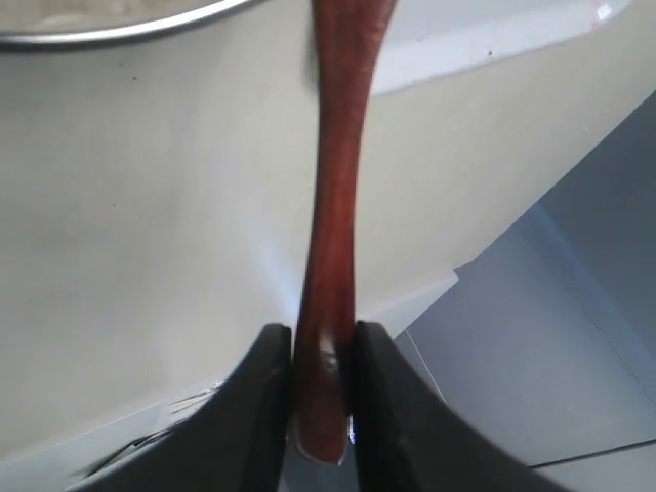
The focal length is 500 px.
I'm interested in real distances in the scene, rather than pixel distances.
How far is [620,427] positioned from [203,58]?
98.8 centimetres

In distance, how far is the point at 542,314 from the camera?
97.0cm

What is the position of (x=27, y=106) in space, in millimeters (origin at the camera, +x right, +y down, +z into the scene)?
(-96, -38, 164)

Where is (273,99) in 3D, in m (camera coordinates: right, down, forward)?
(-0.023, -0.054, 0.218)

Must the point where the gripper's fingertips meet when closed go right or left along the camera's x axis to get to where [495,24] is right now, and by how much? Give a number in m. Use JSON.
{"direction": "right", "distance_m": 0.081}

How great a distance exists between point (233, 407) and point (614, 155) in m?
0.849

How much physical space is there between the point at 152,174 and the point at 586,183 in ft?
2.641

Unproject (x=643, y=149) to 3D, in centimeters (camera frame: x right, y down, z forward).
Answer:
(45.9, -11.0, 74.0)

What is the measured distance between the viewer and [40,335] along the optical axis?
0.300 metres

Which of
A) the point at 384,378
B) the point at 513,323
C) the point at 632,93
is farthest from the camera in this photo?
the point at 513,323

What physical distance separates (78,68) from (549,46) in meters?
0.253

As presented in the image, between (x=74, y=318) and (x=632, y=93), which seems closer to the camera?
(x=74, y=318)

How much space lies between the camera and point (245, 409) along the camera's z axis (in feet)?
0.259

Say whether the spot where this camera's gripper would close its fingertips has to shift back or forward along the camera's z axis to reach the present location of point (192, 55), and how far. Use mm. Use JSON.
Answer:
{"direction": "forward", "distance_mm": 58}

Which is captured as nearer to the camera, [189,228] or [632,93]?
[189,228]

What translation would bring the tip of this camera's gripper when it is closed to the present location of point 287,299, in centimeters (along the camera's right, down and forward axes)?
(-3.6, 3.7, 34.4)

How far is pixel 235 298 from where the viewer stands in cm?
39.9

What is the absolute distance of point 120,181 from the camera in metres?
0.216

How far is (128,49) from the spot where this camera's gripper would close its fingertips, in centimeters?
11.7

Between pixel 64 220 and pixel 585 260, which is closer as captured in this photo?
pixel 64 220

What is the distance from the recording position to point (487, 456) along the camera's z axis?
0.222ft

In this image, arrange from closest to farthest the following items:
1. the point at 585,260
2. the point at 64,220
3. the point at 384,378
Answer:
the point at 384,378, the point at 64,220, the point at 585,260

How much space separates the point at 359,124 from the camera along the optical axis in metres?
0.099

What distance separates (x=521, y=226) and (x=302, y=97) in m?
0.836

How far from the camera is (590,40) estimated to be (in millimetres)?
313

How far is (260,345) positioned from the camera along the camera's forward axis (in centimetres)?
10.1

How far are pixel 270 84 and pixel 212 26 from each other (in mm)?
41
